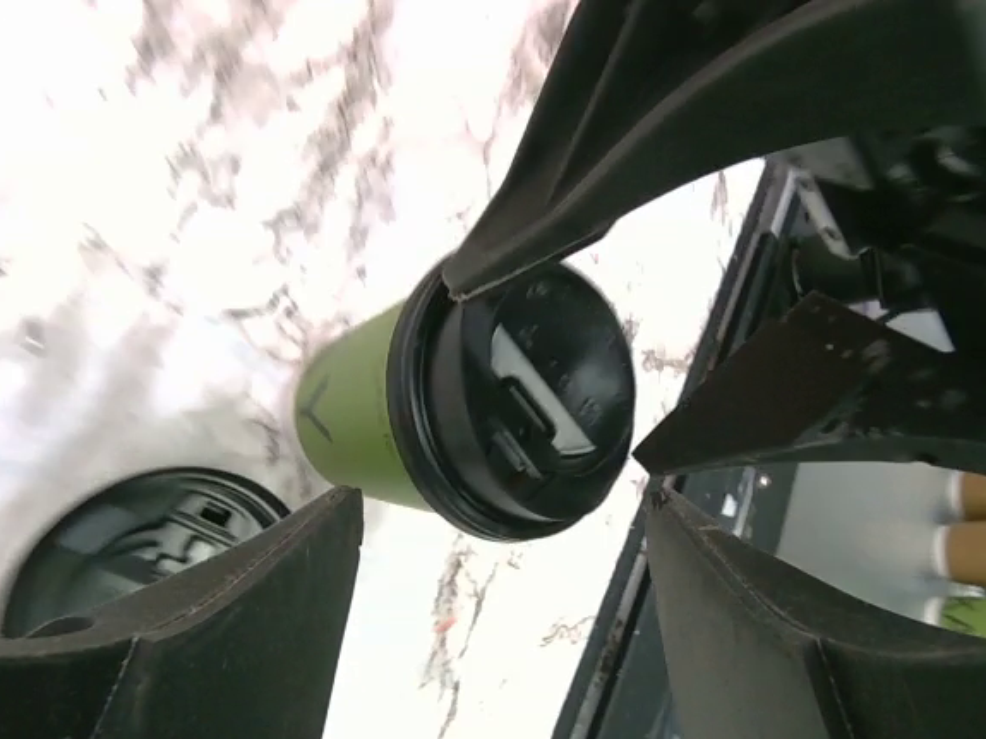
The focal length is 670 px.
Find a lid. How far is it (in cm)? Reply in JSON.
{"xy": [532, 390], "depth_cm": 19.1}
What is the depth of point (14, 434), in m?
0.20
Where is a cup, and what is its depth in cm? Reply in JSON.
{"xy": [479, 412], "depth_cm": 17.4}
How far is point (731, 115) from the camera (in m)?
0.11
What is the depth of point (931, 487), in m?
0.76
